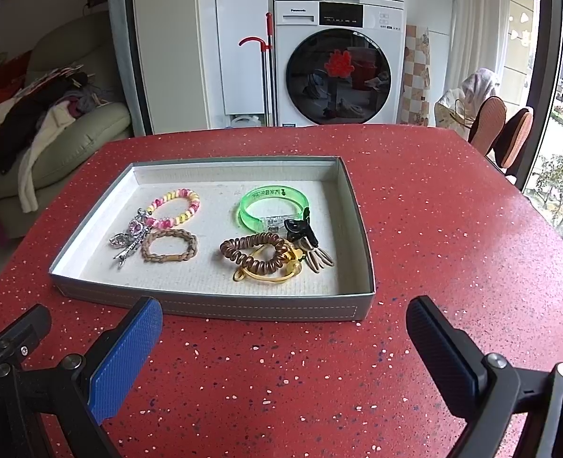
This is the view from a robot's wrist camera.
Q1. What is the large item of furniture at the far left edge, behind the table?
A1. a green sofa or armchair

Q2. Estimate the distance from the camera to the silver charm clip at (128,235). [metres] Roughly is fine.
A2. 0.29 metres

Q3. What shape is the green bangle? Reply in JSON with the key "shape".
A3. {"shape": "ring"}

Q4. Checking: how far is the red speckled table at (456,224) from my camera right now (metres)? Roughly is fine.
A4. 0.30 metres

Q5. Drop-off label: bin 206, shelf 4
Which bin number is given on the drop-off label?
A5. bin 206

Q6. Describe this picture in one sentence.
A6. A shallow box holding bracelets and hair ties sits on a red speckled table between two gripper fingers, with a front-loading washing machine in the background.

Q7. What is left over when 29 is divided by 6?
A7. The remainder is 5, because 6 times 4 is 24.

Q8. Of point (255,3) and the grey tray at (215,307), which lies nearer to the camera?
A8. the grey tray at (215,307)

